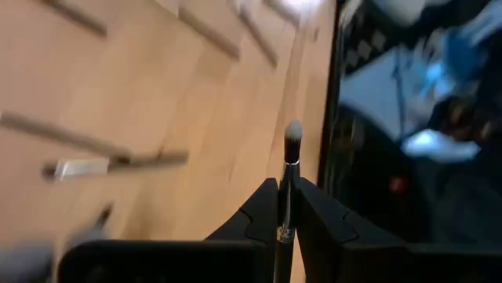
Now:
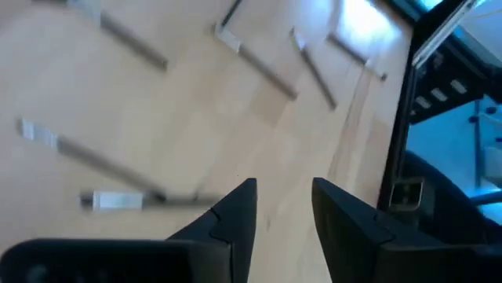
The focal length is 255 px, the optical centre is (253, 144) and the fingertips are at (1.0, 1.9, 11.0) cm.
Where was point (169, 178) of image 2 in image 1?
[130, 142]
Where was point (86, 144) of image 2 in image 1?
[37, 117]
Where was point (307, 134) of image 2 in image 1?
[254, 92]
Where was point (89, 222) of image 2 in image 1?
[54, 191]
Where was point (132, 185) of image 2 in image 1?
[93, 151]
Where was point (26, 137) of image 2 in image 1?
out of view
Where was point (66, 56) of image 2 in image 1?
out of view
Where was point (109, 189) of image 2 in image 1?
[71, 158]
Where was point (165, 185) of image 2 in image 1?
[128, 148]
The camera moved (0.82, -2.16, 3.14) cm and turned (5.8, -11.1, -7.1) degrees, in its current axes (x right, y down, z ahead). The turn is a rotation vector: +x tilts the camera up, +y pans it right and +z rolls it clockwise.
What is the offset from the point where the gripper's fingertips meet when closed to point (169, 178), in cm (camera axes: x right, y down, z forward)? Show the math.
Match in image 1: (130, 142)
Lens distortion: small
Corrected for the turn = (130, 142) rotated by (-5.8, 11.1, 7.1) degrees = (186, 156)
Disparity in y = 156 - 178 = -22 px
Pixels from centre = 156 - 144 = 12 px
Depth = (focal length * move down - pixels from centre * move ahead) / disparity = (255 * (-2.16) - 12 * 3.14) / (-22) = (-550.8 - 37.68) / (-22) = -588.48 / (-22) = 26.7 cm
Right of the camera = (x - centre x) * depth / focal length = (169 - 253) * 26.7 / 255 = -8.8 cm
Down from the camera = (y - centre y) * depth / focal length = (178 - 144) * 26.7 / 255 = 3.6 cm
Offset = (right, down, depth) - fingertips = (-8.8, 3.6, 26.7) - (1.0, 1.9, 11.0) = (-9.8, 1.7, 15.7) cm
Between the fingers? no
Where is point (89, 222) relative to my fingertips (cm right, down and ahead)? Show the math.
Match in image 1: (54, 191)
Lens distortion: small
Corrected for the turn = (54, 191) rotated by (-5.8, 11.1, 7.1) degrees = (116, 191)
Disparity in y = 191 - 222 = -31 px
Pixels from centre = 191 - 144 = 47 px
Depth = (focal length * move down - pixels from centre * move ahead) / disparity = (255 * (-2.16) - 47 * 3.14) / (-31) = (-550.8 - 147.58) / (-31) = -698.38 / (-31) = 22.5 cm
Right of the camera: about -14.7 cm
Down from the camera: about 7.0 cm
Offset = (right, down, depth) - fingertips = (-14.7, 7.0, 22.5) - (1.0, 1.9, 11.0) = (-15.7, 5.1, 11.5) cm
Between the fingers? no
